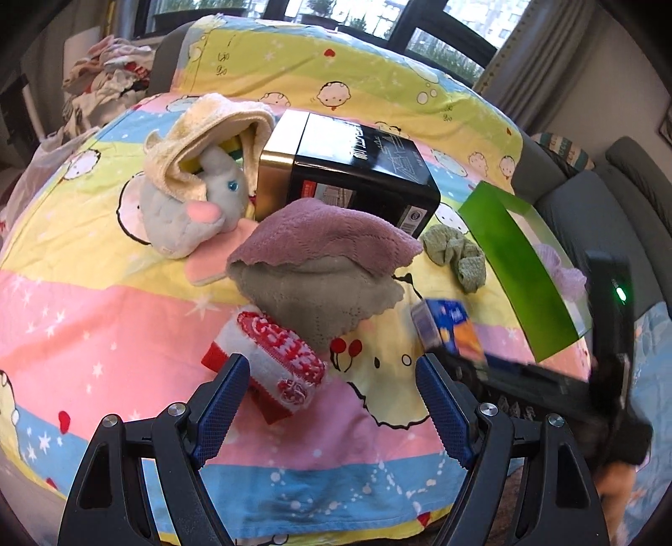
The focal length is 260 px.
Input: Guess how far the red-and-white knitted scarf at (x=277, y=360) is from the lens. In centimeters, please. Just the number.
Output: 13.4
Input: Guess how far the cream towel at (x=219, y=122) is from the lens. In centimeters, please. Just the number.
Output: 13.7
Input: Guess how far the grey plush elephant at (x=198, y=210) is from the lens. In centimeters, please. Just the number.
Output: 14.8
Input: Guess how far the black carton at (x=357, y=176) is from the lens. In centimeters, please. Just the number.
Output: 17.7
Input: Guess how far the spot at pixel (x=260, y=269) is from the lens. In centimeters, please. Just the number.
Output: 17.5
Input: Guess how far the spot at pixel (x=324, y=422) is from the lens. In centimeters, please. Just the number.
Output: 14.7
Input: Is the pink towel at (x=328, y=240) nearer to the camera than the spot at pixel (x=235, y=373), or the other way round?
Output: spot at pixel (x=235, y=373)
